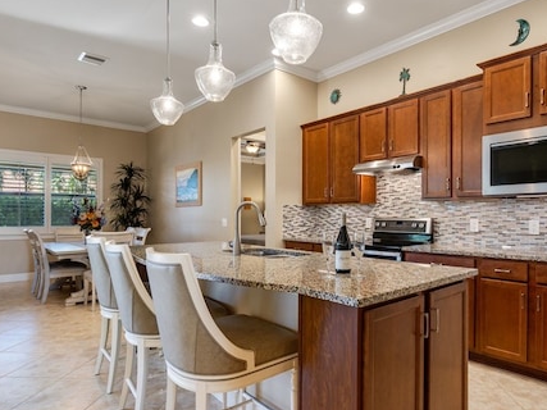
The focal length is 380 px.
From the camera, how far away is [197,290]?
1425 mm

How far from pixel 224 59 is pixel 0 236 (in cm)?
519

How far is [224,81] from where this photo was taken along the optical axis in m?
2.98

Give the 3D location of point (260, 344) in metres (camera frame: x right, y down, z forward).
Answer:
(-0.05, 0.57, 1.54)

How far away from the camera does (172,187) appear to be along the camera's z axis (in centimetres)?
714

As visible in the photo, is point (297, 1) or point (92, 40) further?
point (92, 40)

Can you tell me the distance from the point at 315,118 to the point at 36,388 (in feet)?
13.3

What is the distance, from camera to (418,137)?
140 inches

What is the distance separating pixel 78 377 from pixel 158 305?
71.4 inches

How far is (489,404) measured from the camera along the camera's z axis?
2165mm

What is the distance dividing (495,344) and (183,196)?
208 inches

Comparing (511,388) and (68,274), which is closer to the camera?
(511,388)

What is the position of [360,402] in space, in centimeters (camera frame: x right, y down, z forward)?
(30, 67, 123)

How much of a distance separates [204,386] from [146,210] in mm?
6977

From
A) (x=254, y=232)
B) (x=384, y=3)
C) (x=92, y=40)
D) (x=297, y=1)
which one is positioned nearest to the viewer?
(x=297, y=1)

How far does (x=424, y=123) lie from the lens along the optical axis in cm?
350

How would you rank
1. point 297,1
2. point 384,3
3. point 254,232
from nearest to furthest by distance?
point 297,1 → point 384,3 → point 254,232

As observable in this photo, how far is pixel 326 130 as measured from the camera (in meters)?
4.58

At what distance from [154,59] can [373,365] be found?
15.3 feet

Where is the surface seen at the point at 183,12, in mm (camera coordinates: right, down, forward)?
(-813, -1798, 3769)

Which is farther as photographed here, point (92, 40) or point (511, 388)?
point (92, 40)

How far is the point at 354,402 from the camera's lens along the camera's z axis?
1.23 metres

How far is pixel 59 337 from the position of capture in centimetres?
381
